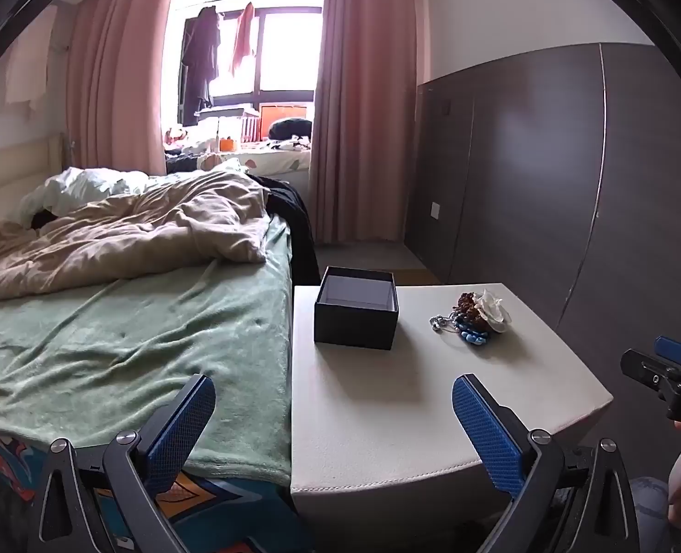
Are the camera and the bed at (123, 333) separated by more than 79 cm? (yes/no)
No.
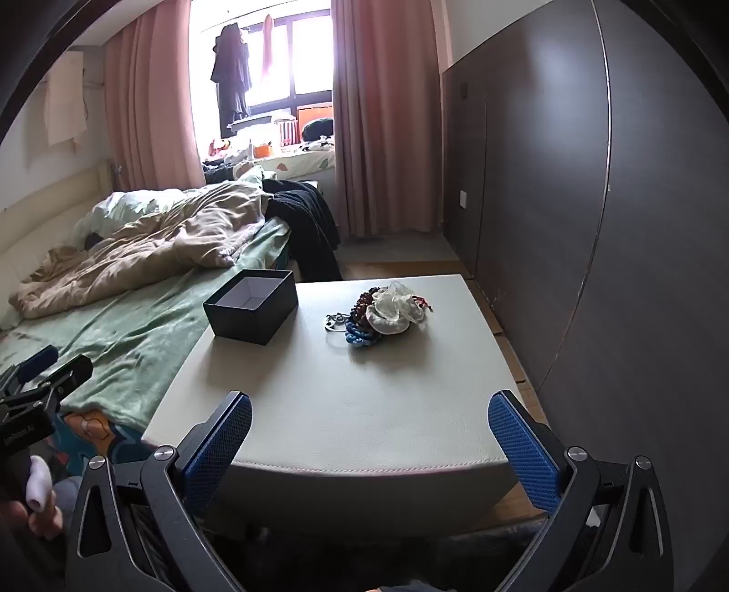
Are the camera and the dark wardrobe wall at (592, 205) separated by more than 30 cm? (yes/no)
Yes.
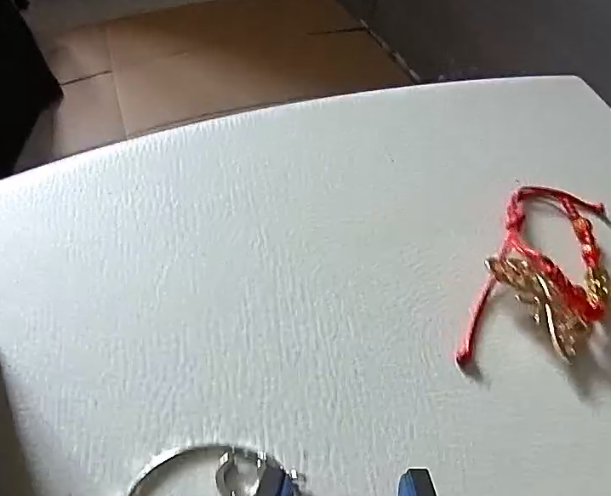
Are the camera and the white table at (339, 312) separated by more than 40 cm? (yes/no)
No.
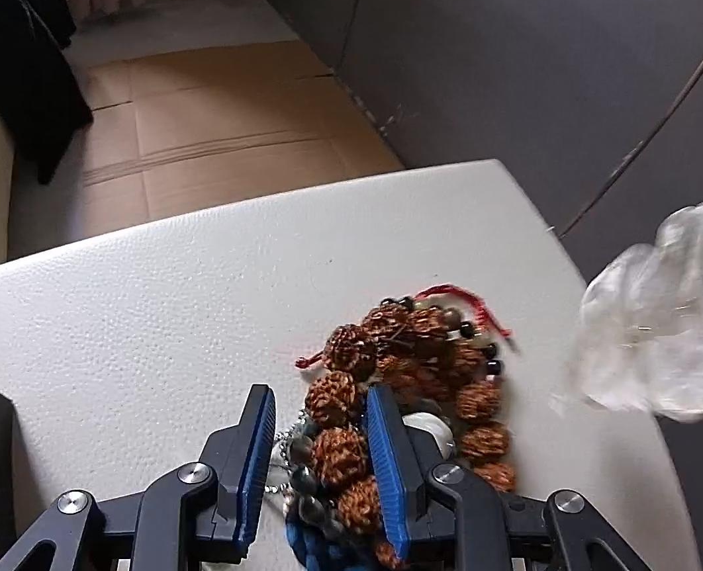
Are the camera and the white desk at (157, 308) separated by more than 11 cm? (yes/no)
Yes.
